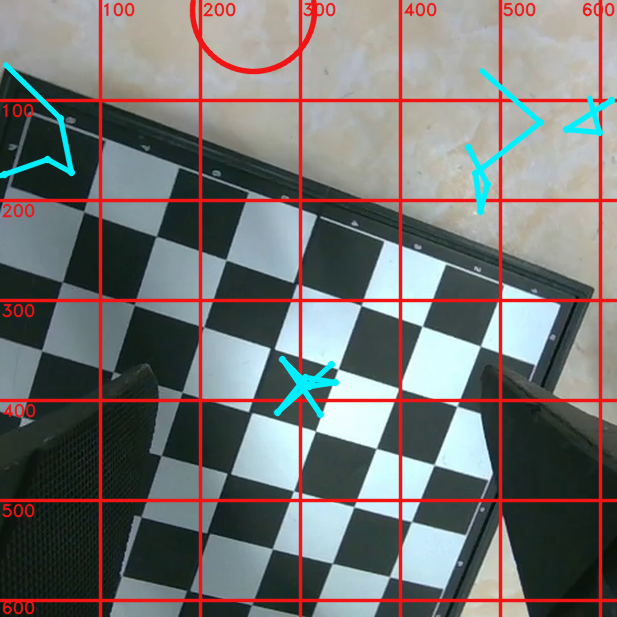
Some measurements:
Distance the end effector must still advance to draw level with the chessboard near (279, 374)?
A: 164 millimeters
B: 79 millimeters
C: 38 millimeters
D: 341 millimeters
B
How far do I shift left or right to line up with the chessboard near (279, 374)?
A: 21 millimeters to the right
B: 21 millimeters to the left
B
